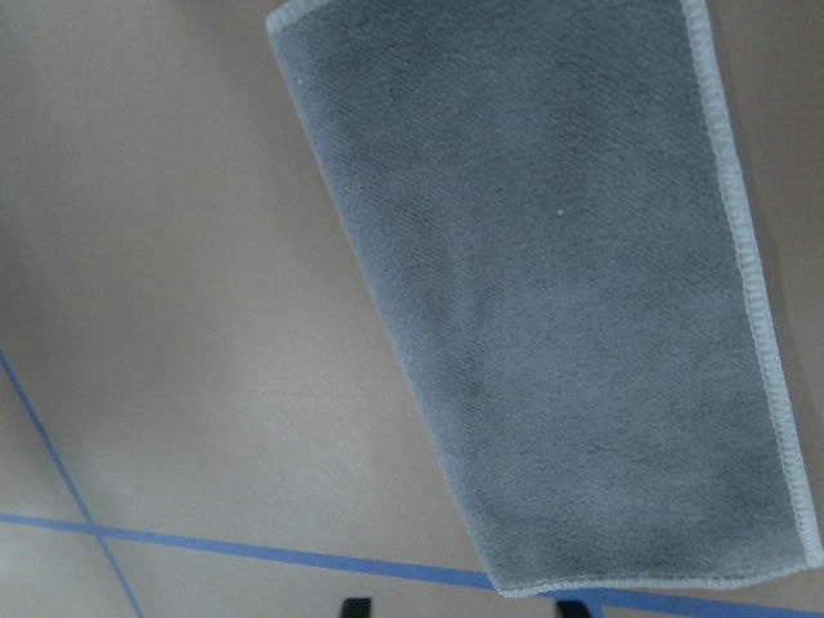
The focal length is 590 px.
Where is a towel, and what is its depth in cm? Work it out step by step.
Pixel: (528, 160)
Endpoints: (384, 321), (754, 242)
Apparent size = sqrt((754 - 384)^2 + (321 - 242)^2) = 378 px
True size ≈ 14.2 cm
Distance from the camera = focal length * true size / apparent size = 590 * 14.2 / 378 = 22.2 cm
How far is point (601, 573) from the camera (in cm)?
26.5
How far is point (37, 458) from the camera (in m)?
0.46
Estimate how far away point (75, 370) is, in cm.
39.7
